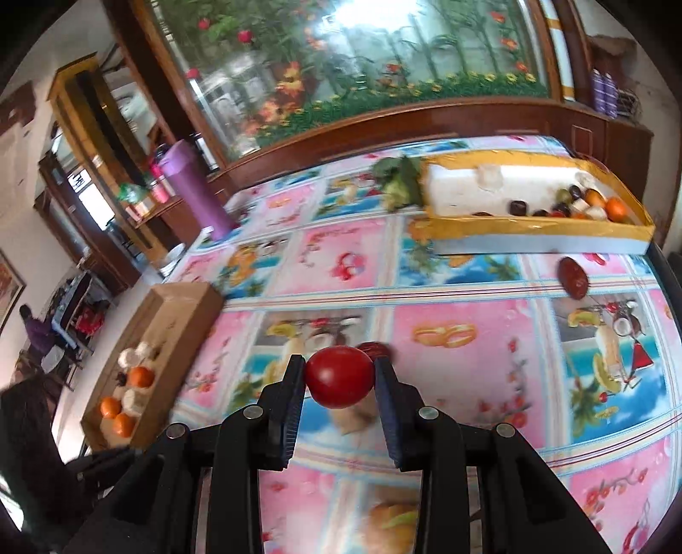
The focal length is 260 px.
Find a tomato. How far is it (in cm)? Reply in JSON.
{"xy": [339, 373], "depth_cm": 11.2}
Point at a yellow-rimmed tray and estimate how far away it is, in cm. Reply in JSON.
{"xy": [453, 233], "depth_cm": 22.2}
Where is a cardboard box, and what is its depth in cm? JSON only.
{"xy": [176, 316], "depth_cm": 35.8}
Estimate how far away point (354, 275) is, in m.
0.280
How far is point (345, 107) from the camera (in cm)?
100.8
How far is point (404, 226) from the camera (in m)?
0.308
